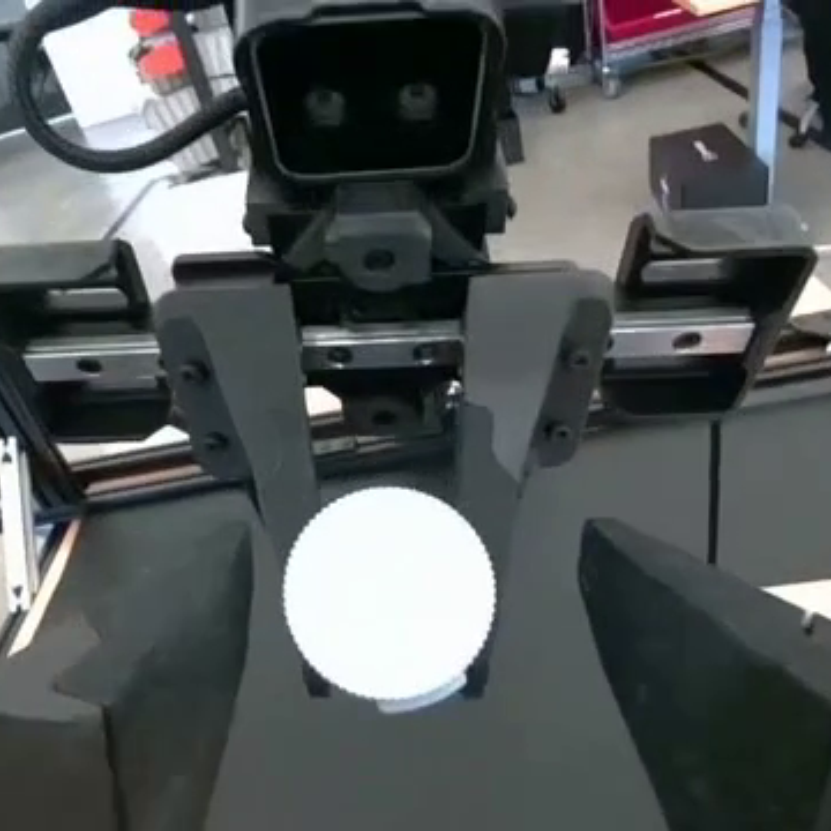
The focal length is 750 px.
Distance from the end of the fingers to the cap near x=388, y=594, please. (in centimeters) 1.3
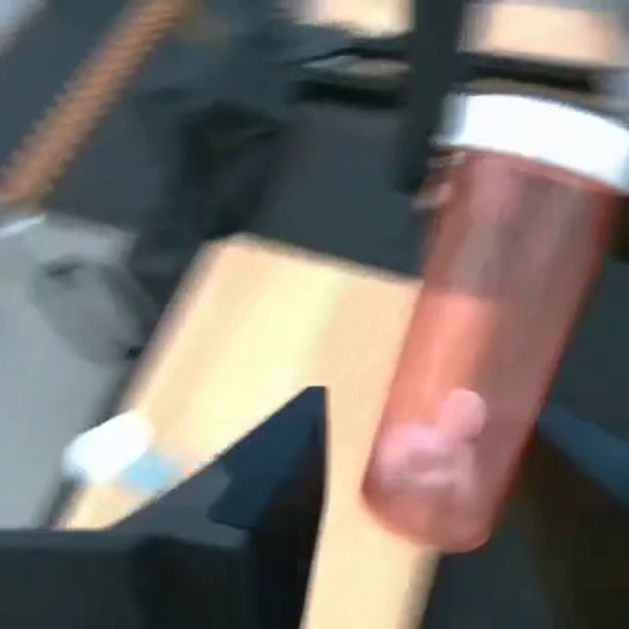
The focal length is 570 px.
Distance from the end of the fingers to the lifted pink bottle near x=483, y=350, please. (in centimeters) 3.5
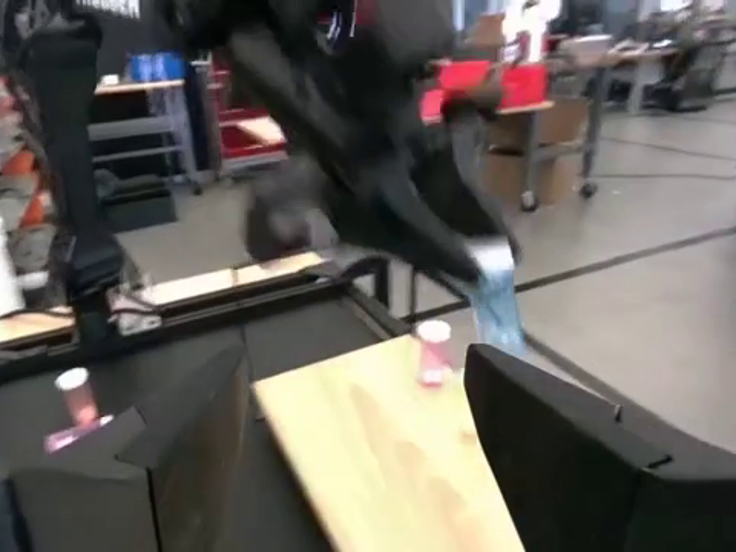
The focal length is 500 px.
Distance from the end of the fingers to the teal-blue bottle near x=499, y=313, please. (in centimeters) 18.3
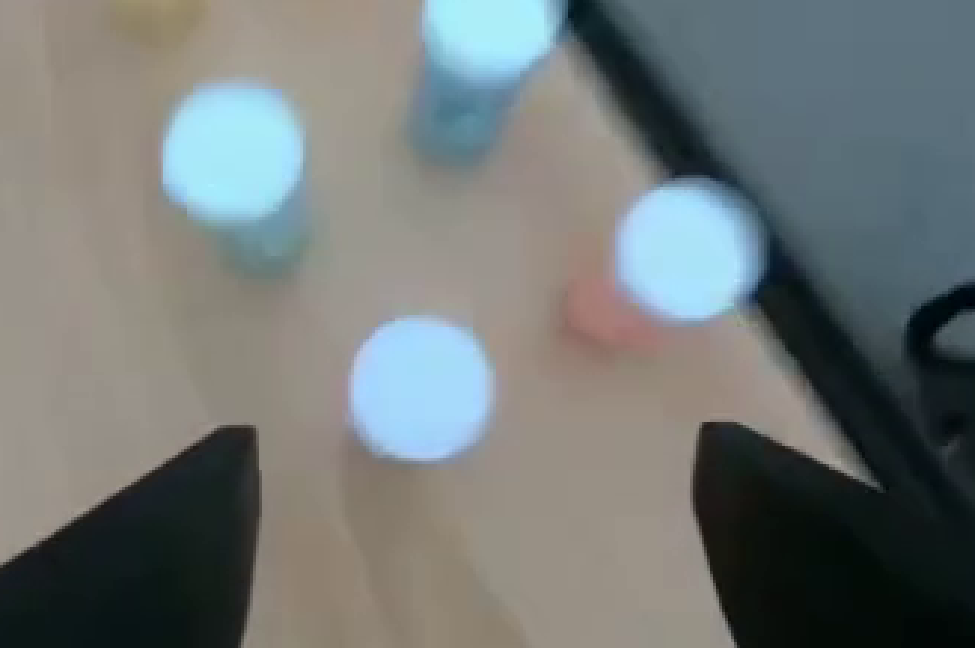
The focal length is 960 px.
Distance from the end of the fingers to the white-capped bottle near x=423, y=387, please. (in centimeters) 6.7
